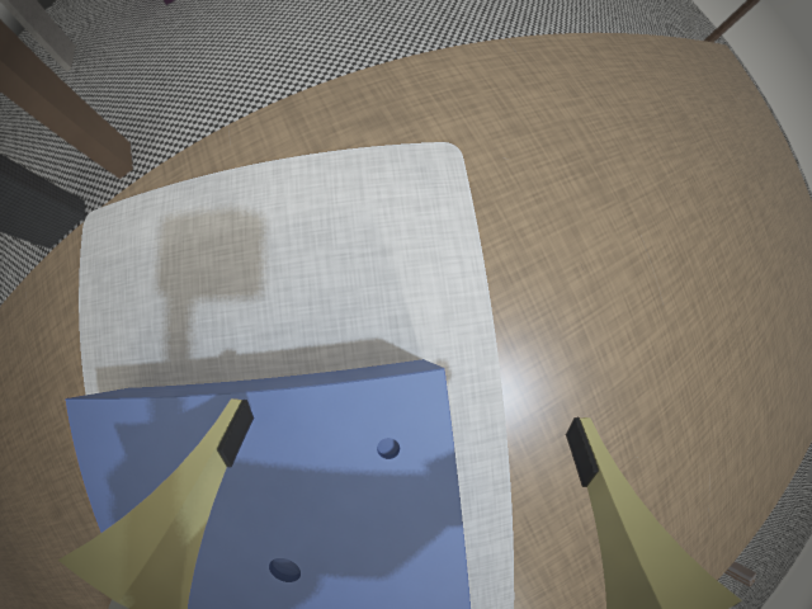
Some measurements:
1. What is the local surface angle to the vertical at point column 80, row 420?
90 degrees
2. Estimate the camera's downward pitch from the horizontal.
82 degrees
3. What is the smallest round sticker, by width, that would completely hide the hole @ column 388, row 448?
0.3 inches
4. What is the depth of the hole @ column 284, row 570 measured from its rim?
0.2 inches
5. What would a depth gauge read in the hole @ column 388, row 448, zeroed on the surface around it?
0.2 inches
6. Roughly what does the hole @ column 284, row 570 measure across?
0.5 inches
